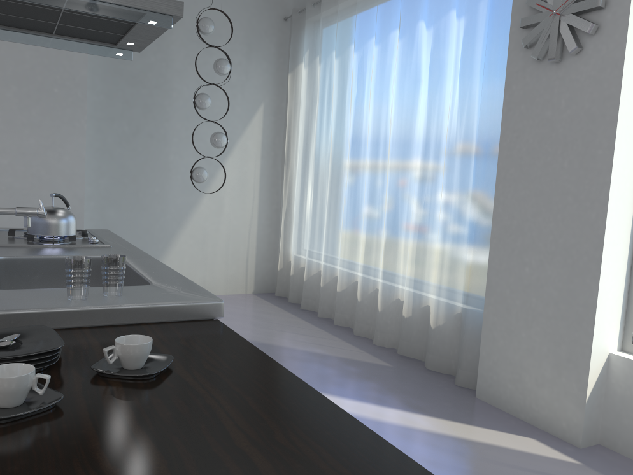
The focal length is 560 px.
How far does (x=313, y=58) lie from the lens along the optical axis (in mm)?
5688

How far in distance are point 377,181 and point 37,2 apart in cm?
290

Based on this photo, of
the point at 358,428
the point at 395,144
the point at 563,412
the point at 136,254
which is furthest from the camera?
the point at 395,144

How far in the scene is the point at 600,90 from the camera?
9.39 ft

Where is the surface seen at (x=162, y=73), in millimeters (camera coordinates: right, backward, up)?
(-1548, -5683, 1651)

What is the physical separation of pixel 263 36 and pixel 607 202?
4391mm

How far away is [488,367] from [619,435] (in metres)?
0.79

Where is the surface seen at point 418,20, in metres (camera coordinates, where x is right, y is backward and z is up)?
(0.77, -4.29, 1.64)

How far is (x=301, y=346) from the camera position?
14.7 ft

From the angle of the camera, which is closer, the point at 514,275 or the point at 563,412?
the point at 563,412

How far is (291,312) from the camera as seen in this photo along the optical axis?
5.63m

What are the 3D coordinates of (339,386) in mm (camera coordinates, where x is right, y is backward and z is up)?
(145, -3629, -956)

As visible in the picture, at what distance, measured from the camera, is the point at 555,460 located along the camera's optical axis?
9.16ft

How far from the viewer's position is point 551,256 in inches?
122

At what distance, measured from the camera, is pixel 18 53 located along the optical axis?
4314 millimetres

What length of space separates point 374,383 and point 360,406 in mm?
422

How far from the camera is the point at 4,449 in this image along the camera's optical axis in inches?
33.2

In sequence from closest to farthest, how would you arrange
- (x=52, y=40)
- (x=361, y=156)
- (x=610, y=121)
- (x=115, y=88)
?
1. (x=610, y=121)
2. (x=52, y=40)
3. (x=361, y=156)
4. (x=115, y=88)

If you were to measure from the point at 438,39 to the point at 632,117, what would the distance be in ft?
5.28

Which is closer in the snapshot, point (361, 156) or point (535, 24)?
point (535, 24)

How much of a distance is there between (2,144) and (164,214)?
70.9 inches

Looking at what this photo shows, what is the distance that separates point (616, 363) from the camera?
293 cm

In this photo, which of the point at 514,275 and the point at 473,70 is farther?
the point at 473,70
